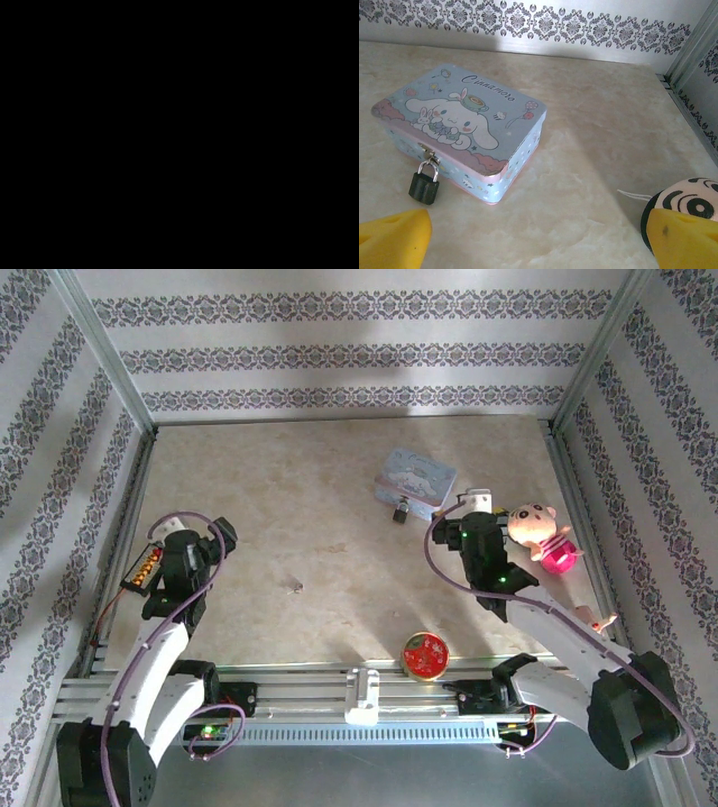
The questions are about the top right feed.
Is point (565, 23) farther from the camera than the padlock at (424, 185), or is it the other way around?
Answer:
point (565, 23)
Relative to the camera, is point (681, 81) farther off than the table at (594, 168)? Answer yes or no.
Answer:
yes
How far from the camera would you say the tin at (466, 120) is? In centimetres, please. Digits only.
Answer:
25.6
